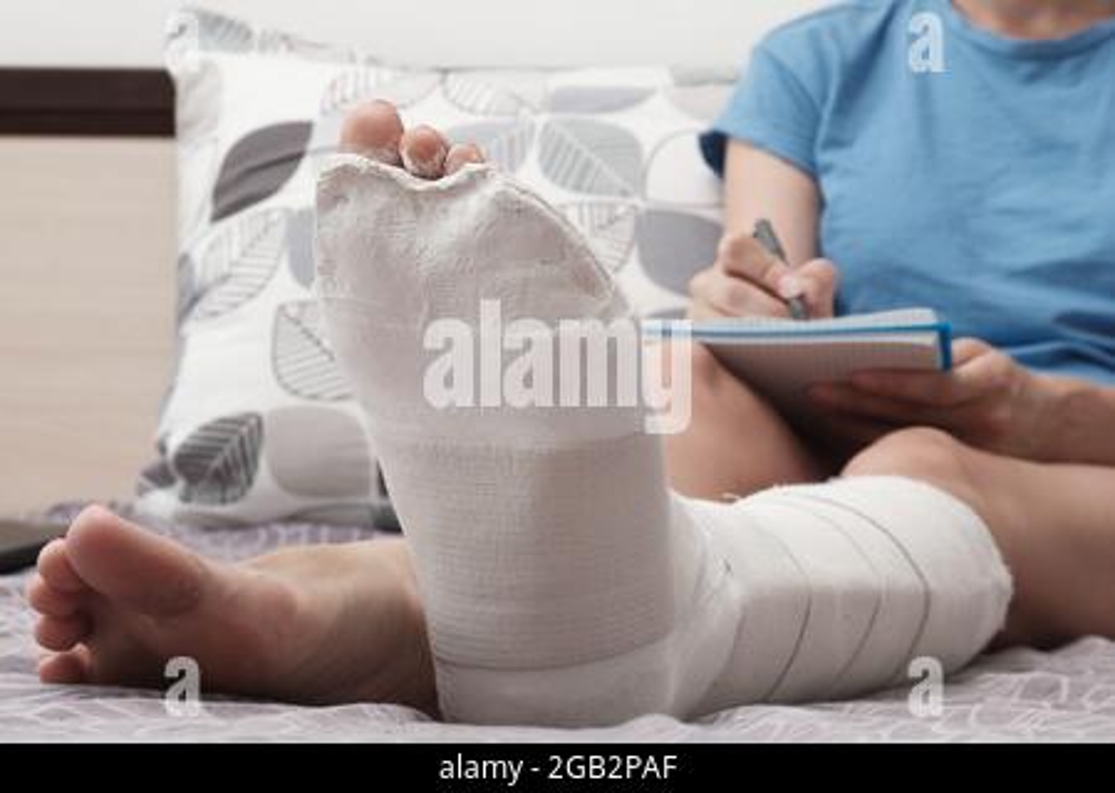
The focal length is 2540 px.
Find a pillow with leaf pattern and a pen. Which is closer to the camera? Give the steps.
Pillow with leaf pattern: pixel (266, 229), depth ≈ 207.2 cm
Pen: pixel (779, 254), depth ≈ 175.7 cm
Depths: 175.7 < 207.2
Answer: pen
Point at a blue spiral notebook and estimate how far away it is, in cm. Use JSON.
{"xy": [818, 348], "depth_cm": 151.2}
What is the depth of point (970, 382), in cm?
157.6
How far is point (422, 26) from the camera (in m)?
2.432
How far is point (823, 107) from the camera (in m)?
1.942
